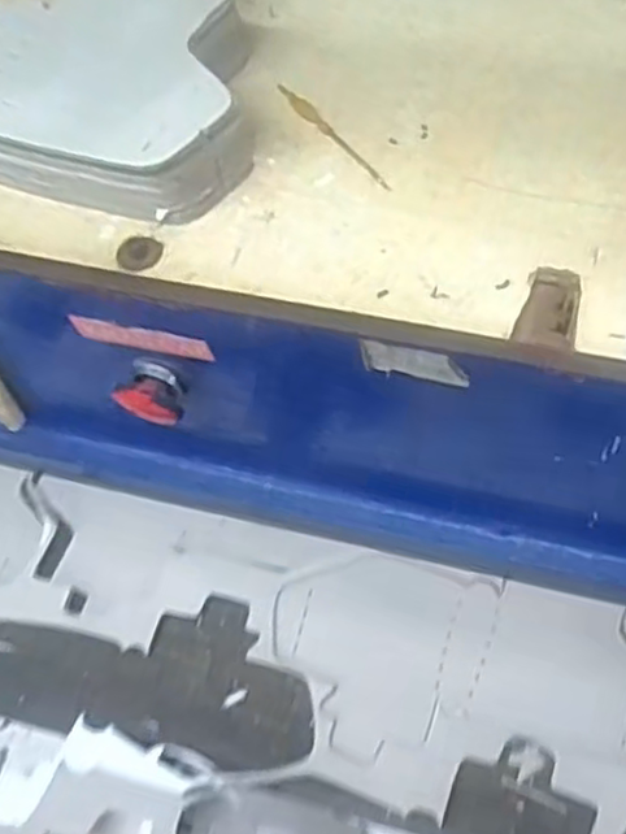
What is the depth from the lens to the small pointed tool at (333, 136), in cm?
48.0
